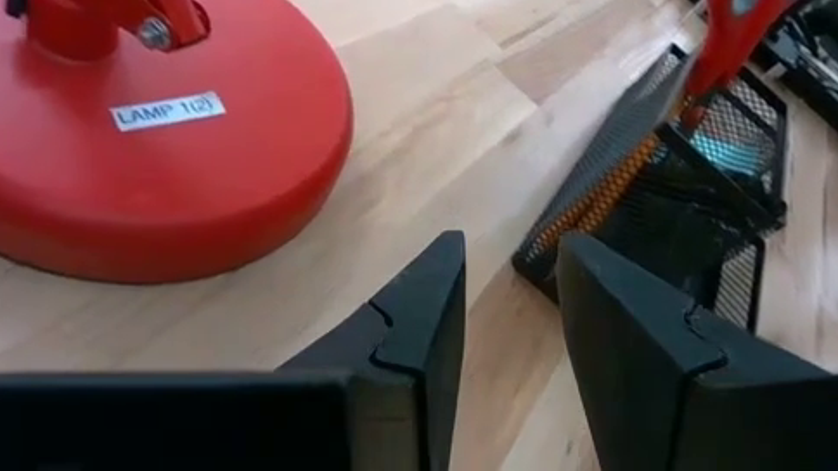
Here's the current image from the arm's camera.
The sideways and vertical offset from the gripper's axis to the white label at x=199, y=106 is 10.4 cm to the left and 0.8 cm up.
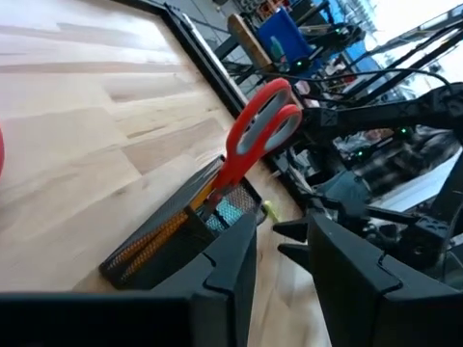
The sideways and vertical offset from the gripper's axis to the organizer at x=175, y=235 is 7.6 cm to the left and 7.0 cm down.
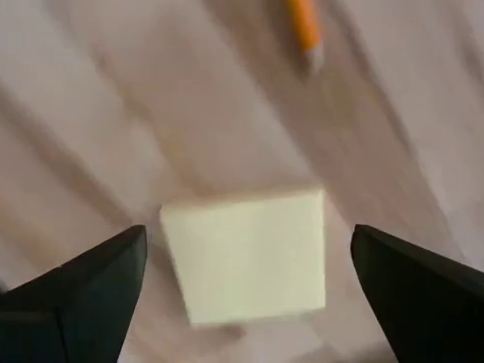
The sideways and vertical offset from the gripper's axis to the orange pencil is 2.2 cm to the right and 7.0 cm up.
